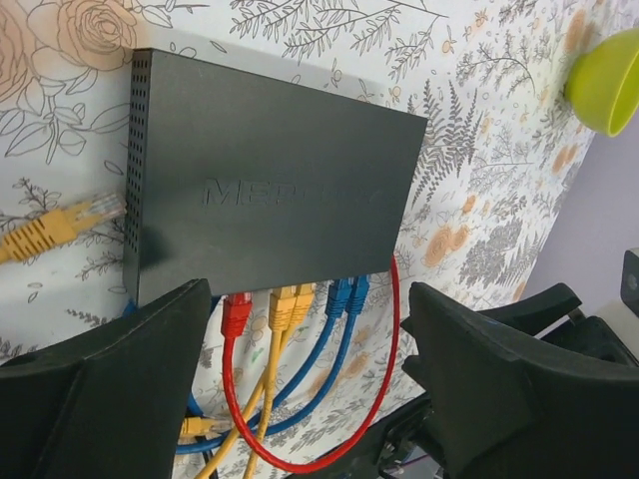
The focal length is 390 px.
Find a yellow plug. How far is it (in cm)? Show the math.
Pixel: (58, 227)
Edges: (53, 211), (65, 242)
Size in pixels = sqrt((65 - 53)^2 + (242 - 211)^2) = 33 px
True size: about 1.3 cm
Depth = focal length * true size / size in pixels = 390 * 1.3 / 33 = 15.4 cm
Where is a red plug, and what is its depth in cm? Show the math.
Pixel: (238, 303)
Edges: (222, 313), (248, 316)
Size in pixels = sqrt((248 - 222)^2 + (316 - 313)^2) = 26 px
True size: about 1.4 cm
Depth = focal length * true size / size in pixels = 390 * 1.4 / 26 = 21.0 cm
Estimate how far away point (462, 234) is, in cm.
41.8
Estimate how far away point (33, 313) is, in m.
0.16
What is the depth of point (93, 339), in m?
0.09
